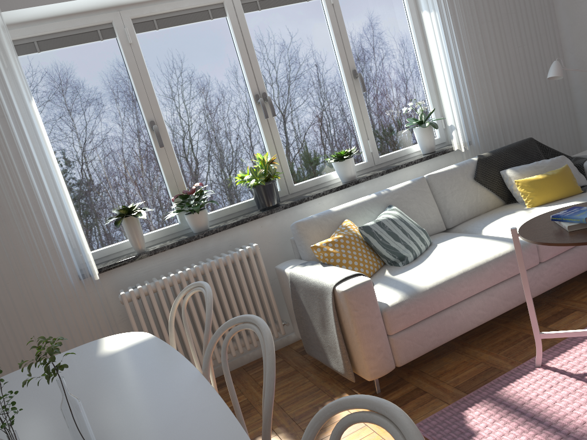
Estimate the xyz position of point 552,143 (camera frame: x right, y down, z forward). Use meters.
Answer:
(2.18, -0.72, 4.28)

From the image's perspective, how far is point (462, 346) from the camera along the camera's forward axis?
2.79m

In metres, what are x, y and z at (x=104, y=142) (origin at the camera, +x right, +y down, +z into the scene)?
(-1.21, -0.55, 3.26)

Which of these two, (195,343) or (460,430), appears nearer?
(460,430)

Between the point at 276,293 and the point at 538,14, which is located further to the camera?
the point at 538,14

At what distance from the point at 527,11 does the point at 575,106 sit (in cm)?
97

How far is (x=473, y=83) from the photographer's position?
3.95 metres

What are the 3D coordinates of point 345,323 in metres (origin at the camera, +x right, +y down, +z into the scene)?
(0.26, 0.47, 2.50)

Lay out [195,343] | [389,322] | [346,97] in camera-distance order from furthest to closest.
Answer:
[346,97], [195,343], [389,322]

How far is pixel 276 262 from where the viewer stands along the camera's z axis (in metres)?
3.47

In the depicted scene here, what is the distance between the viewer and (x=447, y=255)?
2907mm

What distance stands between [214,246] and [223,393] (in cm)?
92

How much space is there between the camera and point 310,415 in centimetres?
255

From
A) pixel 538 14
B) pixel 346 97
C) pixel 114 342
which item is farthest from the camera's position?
pixel 538 14

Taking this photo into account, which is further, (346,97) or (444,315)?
(346,97)

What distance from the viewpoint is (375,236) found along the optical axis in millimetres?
2990

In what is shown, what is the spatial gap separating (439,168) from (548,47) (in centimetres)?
144

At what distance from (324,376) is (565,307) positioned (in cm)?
143

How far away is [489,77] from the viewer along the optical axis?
4000 mm

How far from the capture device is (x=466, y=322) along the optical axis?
2.67 meters

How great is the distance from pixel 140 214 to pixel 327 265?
117 cm

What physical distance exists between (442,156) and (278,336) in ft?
6.24

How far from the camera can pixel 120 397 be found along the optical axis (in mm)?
1457
